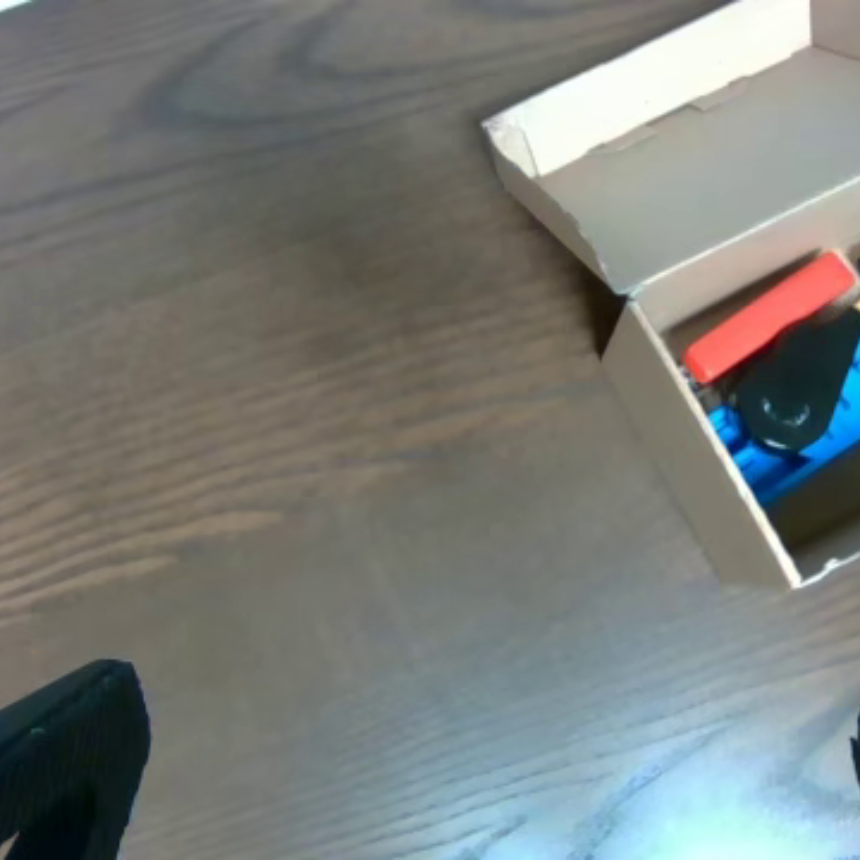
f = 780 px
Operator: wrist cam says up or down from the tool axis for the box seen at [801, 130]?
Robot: Up
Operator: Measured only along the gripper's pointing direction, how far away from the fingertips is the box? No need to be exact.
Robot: 13 inches
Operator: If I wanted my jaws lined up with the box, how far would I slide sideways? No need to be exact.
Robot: Right by 6 inches
